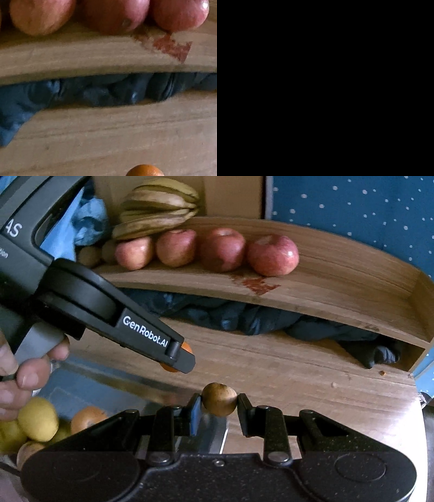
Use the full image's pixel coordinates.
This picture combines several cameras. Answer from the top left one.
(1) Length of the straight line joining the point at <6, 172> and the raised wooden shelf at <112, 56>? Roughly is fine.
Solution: roughly 15cm
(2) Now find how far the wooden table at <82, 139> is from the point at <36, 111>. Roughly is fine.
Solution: Roughly 6cm.
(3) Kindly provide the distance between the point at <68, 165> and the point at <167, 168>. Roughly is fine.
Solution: Straight line: 10cm.
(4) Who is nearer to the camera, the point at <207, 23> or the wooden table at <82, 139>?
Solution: The wooden table at <82, 139> is closest.
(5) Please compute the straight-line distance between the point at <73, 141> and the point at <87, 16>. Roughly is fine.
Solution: Roughly 12cm.
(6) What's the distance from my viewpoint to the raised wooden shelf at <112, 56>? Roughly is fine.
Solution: Approximately 20cm.
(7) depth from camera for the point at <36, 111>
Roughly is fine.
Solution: I'd say 23cm.
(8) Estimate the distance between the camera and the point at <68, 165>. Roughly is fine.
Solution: Around 20cm.
